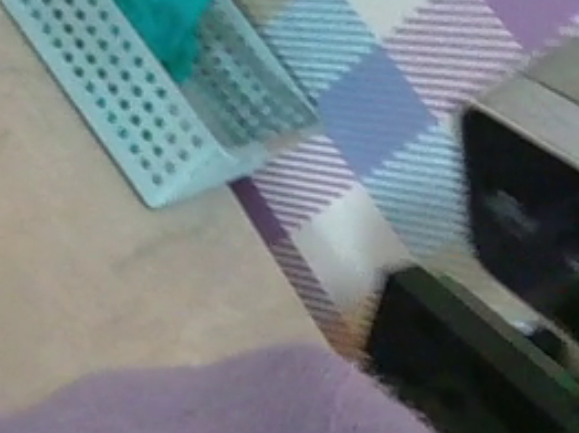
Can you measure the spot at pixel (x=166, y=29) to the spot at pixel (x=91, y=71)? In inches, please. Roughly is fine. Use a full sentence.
The direct distance between the spot at pixel (x=166, y=29) and the spot at pixel (x=91, y=71) works out to 4 in.
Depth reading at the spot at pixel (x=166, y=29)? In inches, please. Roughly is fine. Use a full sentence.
The spot at pixel (x=166, y=29) has a depth from the camera of 28 in.
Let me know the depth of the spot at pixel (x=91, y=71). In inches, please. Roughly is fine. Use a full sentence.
In this image, the depth of the spot at pixel (x=91, y=71) is roughly 26 in.
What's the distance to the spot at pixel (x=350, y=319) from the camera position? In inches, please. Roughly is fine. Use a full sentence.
The z-distance from the camera to the spot at pixel (x=350, y=319) is 33 in.
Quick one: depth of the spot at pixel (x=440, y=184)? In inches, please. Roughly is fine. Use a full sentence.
Along the camera's viewing axis, the spot at pixel (x=440, y=184) is 31 in out.
